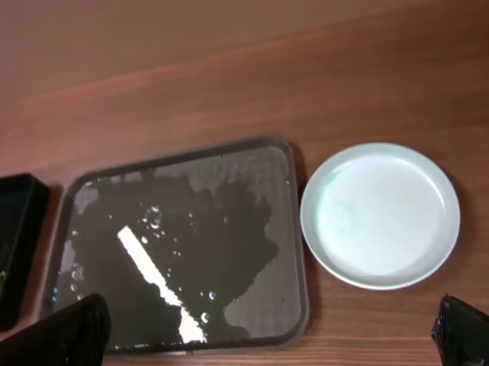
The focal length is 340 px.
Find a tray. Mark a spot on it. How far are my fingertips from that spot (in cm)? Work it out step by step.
Where the fingertips would meet: pixel (271, 311), depth ≈ 9.5 cm
Tray: pixel (223, 209), depth ≈ 49.8 cm
Forward = object depth − fingertip depth = 49.8 − 9.5 = 40.3 cm
Right of the fingertips ≈ -7.1 cm
Down from the fingertips ≈ -0.2 cm
Total distance = √(forward² + right² + down²) = √(40.3² + (-7.1)² + (-0.2)²) = 40.9 cm
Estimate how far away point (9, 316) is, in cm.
50.8
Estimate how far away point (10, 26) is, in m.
0.582
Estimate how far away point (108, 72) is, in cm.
68.6
